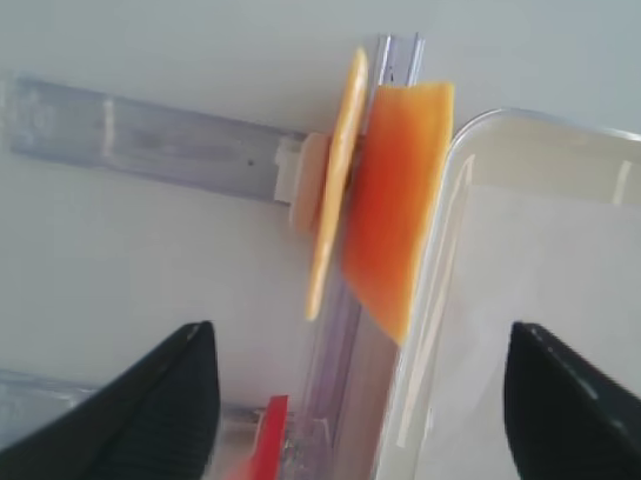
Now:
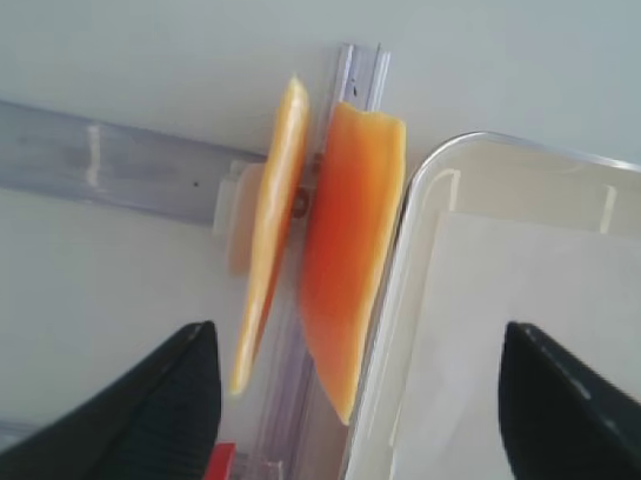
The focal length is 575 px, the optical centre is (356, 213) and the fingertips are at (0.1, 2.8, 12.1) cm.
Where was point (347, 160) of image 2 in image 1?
[393, 131]
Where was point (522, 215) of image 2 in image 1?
[544, 187]
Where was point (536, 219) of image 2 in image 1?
[557, 190]
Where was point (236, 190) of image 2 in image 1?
[298, 156]
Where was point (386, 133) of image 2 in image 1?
[434, 97]
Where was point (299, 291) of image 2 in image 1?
[345, 258]
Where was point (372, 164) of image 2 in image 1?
[422, 124]
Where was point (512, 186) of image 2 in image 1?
[534, 159]
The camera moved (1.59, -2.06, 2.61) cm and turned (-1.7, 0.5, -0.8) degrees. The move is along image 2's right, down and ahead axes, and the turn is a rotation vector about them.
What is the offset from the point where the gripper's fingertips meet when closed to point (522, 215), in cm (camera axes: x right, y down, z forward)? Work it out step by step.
Match in image 1: (544, 187)
Lens distortion: small
Without the rotation = (544, 187) rotated by (1.7, -0.5, 0.8) degrees = (539, 173)
Shift in y = 173 − 215 = -42 px
Pixels from centre = 173 − 213 = -40 px
Depth = (focal length × move down − pixels from centre × move ahead) / shift = (575 × (-2.06) − (-40) × 2.61) / (-42) = (-1184.5 − (-104.4)) / (-42) = -1080.1 / (-42) = 25.7 cm
Right of the camera = (x − centre x) × depth / focal length = (522 − 356) × 25.7 / 575 = 7.4 cm
Down from the camera = (y − centre y) × depth / focal length = (215 − 213) × 25.7 / 575 = 0.1 cm
From the fingertips = (right, down, depth) − fingertips = (7.4, 0.1, 25.7) − (0.1, 2.8, 12.1) = (7.3, -2.7, 13.6) cm
Between the fingers? no
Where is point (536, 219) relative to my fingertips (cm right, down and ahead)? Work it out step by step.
Match in image 1: (557, 190)
Lens distortion: small
Without the rotation = (557, 190) rotated by (1.7, -0.5, 0.8) degrees = (552, 176)
Shift in y = 176 − 219 = -43 px
Pixels from centre = 176 − 213 = -37 px
Depth = (focal length × move down − pixels from centre × move ahead) / shift = (575 × (-2.06) − (-37) × 2.61) / (-43) = (-1184.5 − (-96.57)) / (-43) = -1087.93 / (-43) = 25.3 cm
Right of the camera = (x − centre x) × depth / focal length = (536 − 356) × 25.3 / 575 = 7.9 cm
Down from the camera = (y − centre y) × depth / focal length = (219 − 213) × 25.3 / 575 = 0.3 cm
From the fingertips = (right, down, depth) − fingertips = (7.9, 0.3, 25.3) − (0.1, 2.8, 12.1) = (7.8, -2.5, 13.2) cm
Between the fingers? no
